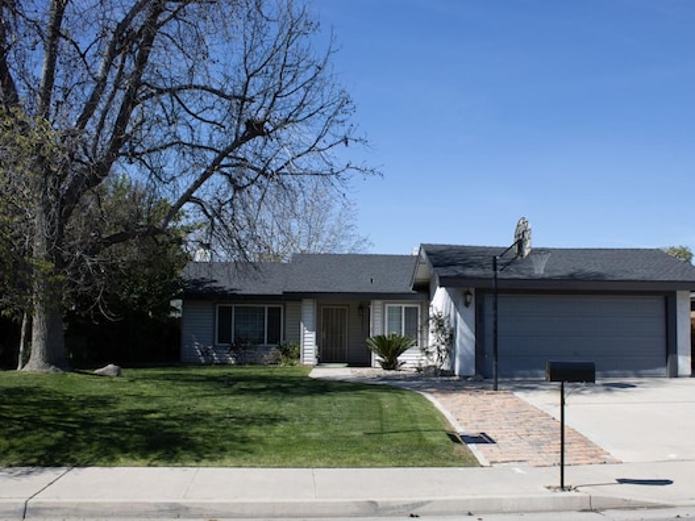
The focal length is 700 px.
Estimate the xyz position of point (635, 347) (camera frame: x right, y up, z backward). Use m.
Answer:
(7.70, -2.35, -18.47)

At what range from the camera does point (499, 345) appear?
59.5 ft

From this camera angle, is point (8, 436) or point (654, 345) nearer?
point (8, 436)

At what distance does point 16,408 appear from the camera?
11.5 m

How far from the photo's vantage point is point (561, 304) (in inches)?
726

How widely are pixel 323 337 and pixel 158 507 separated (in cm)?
1821

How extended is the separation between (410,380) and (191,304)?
10722 millimetres

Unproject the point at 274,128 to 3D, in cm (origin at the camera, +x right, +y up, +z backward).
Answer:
(-173, 314, -1666)

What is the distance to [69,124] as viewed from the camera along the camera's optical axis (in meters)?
13.2

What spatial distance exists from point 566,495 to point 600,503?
379 mm

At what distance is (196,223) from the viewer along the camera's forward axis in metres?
21.2

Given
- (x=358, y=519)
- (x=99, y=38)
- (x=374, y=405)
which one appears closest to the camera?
(x=358, y=519)

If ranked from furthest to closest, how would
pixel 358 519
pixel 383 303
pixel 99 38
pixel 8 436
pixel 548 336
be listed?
pixel 383 303 > pixel 548 336 > pixel 99 38 > pixel 8 436 > pixel 358 519

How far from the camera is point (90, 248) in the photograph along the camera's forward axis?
52.5ft

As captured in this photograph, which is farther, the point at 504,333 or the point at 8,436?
the point at 504,333

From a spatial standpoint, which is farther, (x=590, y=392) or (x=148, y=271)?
(x=148, y=271)

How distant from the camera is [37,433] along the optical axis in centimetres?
997

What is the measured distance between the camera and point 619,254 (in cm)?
2117

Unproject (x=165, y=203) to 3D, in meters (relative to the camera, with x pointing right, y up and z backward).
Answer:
(-4.53, 1.42, -17.56)

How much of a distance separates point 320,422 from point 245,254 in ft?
23.3

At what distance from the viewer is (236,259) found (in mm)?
17919

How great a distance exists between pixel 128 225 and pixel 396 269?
37.2 feet

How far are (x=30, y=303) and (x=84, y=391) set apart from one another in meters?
3.50
